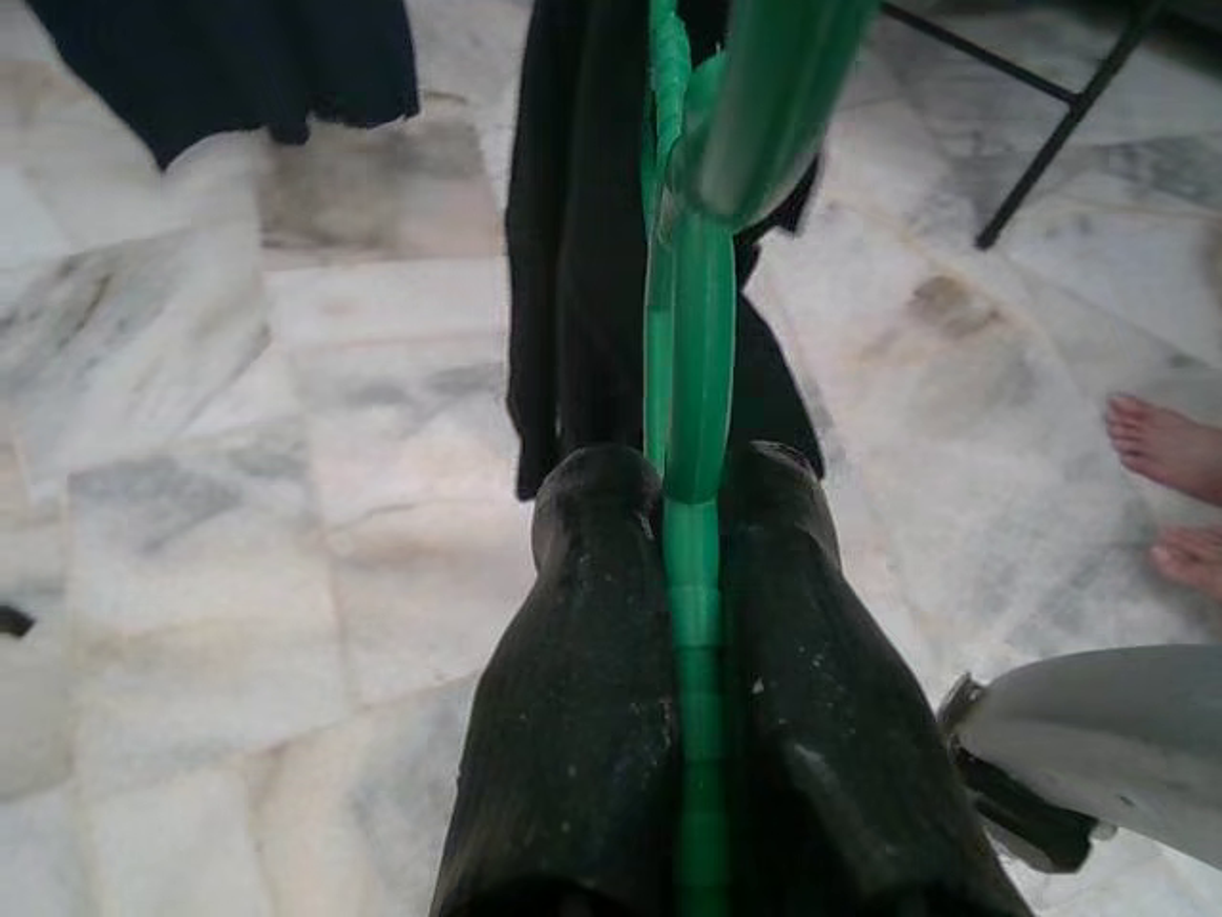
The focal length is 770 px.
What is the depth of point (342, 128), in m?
1.038
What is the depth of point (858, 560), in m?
0.832
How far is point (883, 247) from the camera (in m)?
1.006
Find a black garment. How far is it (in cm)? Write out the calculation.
Position in the image: (188, 71)
Edges: (90, 84), (415, 84)
Size in pixels = 415 - 90 = 325 px
Real size ~ 37.4 cm
Depth = focal length * real size / size in pixels = 770 * 37.4 / 325 = 88.6 cm
